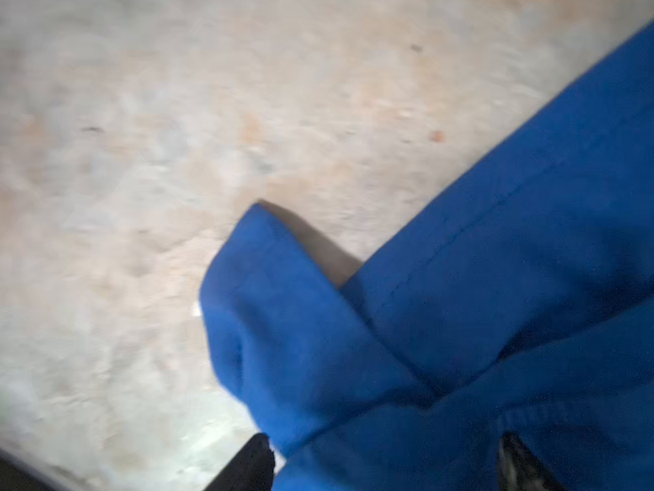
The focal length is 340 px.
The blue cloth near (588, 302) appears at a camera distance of 10 centimetres.
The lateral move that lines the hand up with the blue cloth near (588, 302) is 7 centimetres right.
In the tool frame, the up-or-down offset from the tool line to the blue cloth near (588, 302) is 3 centimetres up.
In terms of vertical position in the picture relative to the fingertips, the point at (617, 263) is further up.
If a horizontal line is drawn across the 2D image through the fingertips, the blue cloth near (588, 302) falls above it.
